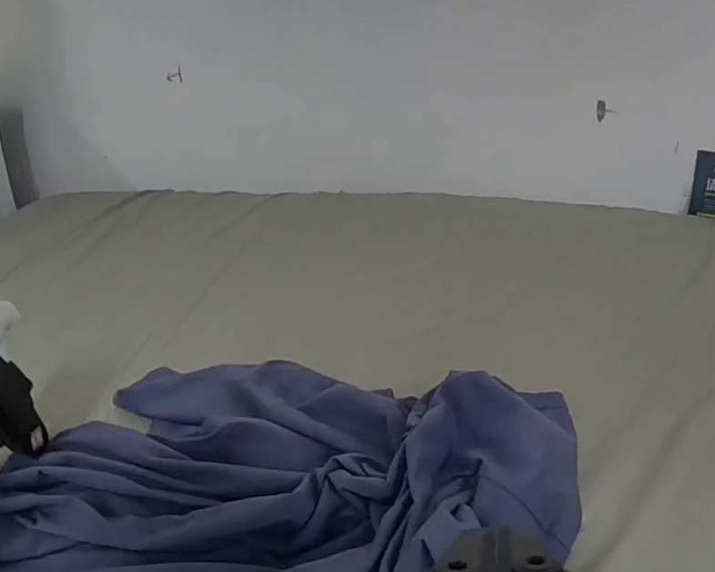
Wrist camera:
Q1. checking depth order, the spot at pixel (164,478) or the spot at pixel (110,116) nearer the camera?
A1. I'd say the spot at pixel (164,478).

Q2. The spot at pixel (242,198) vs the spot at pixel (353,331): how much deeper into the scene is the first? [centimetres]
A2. Roughly 50.0cm.

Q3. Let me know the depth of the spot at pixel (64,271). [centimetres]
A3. 83.1cm, roughly.

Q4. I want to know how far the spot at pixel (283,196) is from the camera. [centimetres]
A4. Depth: 107.6cm.

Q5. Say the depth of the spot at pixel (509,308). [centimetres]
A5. Close to 59.8cm.

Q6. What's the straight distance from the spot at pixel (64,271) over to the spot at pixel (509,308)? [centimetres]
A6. Roughly 73.7cm.

